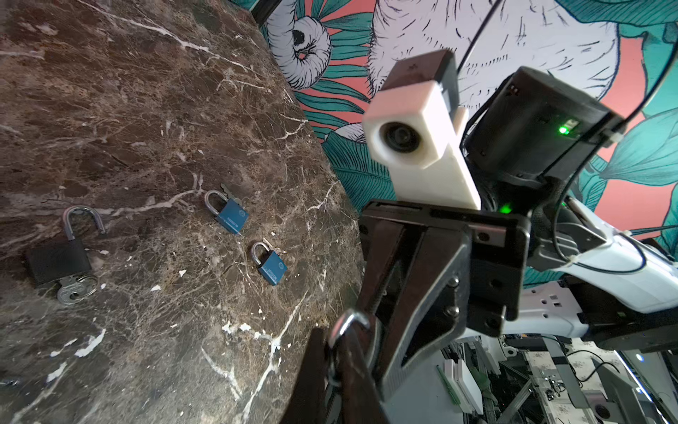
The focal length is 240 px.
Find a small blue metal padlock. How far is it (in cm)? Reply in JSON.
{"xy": [272, 268], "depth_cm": 35.2}
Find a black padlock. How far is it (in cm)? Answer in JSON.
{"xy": [60, 261], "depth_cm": 19.1}
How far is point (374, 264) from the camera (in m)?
0.135
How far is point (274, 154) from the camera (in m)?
0.478
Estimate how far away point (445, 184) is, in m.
0.134
